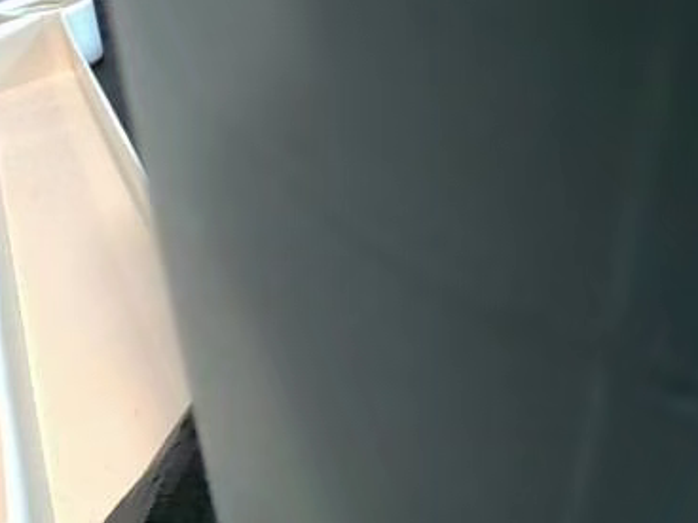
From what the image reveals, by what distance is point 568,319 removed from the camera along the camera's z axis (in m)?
0.04

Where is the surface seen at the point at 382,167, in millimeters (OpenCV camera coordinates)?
(2, -6, 46)

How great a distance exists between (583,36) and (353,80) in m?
0.01

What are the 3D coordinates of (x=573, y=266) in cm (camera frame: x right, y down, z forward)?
(1.3, 0.0, 4.4)

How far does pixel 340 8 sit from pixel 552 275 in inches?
0.78

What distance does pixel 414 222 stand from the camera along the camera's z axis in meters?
0.05

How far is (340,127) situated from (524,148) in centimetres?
1.1

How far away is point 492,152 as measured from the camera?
0.04 metres

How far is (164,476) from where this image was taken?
67mm

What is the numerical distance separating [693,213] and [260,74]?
2.7cm

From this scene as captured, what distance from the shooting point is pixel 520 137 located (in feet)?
0.14

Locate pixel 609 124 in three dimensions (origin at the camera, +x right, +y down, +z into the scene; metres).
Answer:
(0.014, -0.008, 0.042)

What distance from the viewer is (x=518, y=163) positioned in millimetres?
43

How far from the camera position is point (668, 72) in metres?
0.04

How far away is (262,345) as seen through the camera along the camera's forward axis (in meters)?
0.05

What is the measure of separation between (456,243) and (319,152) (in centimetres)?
1.0

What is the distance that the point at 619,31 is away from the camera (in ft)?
0.13
